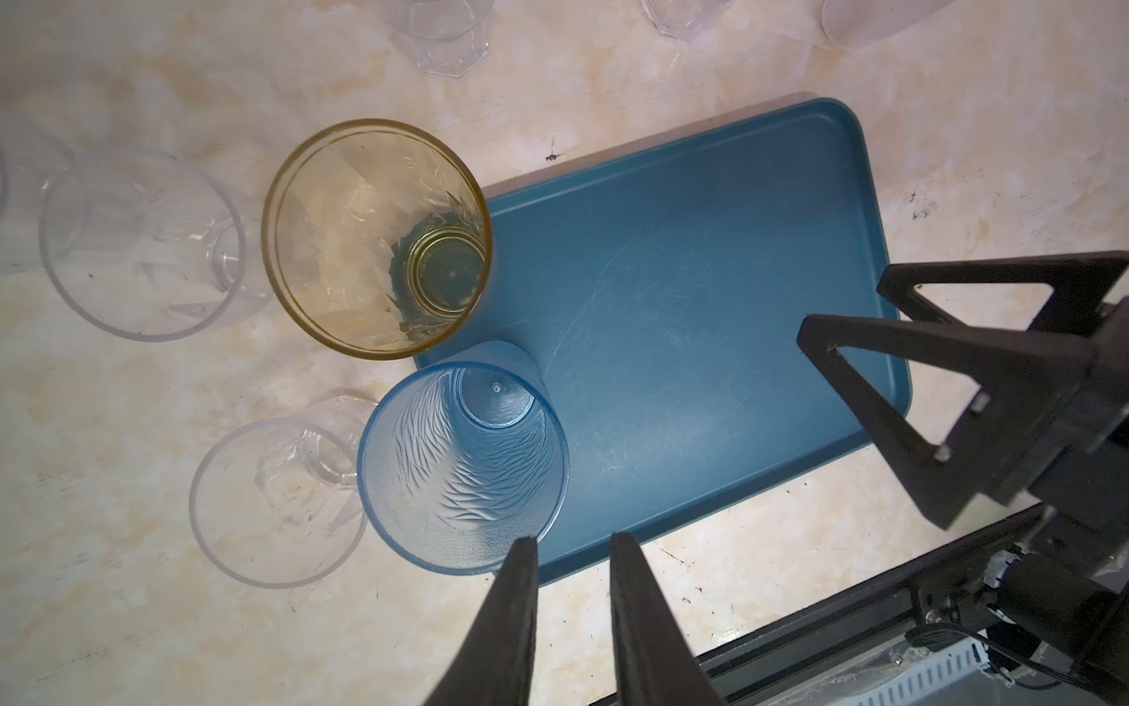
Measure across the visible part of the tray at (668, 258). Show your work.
Real size: about 27.4 cm
Edge pixels: (603, 163), (746, 497)
Size in the image = sqrt((746 - 603)^2 + (497 - 163)^2) = 363 px
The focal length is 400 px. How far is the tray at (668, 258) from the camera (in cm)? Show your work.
Distance = focal length * real size / size in the image = 400 * 27.4 / 363 = 30.2 cm
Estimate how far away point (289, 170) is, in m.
0.139
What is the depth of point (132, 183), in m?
0.251
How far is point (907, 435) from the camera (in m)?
0.146
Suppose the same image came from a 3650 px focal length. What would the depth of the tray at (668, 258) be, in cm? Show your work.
Distance = focal length * real size / size in the image = 3650 * 27.4 / 363 = 275.5 cm
